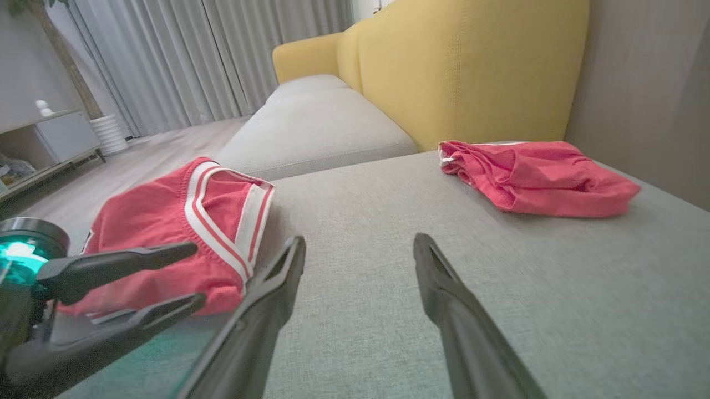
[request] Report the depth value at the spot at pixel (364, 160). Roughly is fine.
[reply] Approx. 2 feet.
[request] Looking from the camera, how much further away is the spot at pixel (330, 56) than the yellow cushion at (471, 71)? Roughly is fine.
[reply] Approx. 7 feet.
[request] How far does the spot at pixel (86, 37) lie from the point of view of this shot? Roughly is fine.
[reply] Approx. 9 feet.
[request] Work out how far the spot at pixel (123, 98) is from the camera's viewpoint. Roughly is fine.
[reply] Approx. 10 feet.
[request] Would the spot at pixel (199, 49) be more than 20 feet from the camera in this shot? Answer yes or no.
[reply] No.
